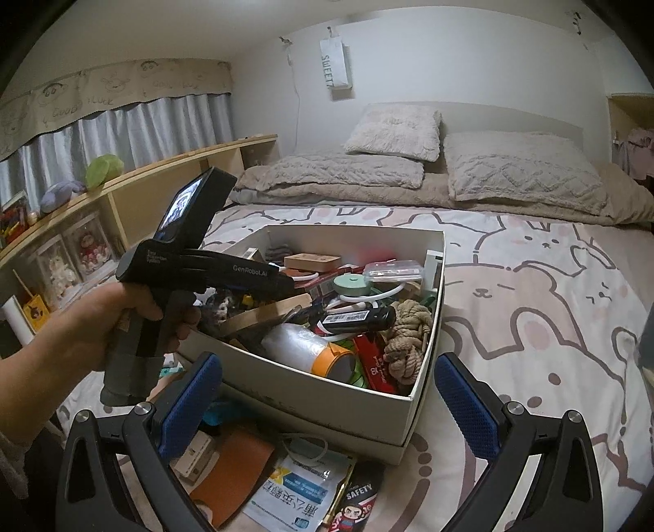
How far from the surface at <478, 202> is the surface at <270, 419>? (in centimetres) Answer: I'd say 82.4 cm.
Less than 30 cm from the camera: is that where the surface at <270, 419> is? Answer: Yes.
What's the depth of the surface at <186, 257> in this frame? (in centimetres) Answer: Approximately 15.7 cm.
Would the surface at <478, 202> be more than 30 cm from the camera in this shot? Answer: Yes.
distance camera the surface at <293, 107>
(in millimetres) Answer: 1169 mm, roughly.
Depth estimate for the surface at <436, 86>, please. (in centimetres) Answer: Around 84.0 cm.
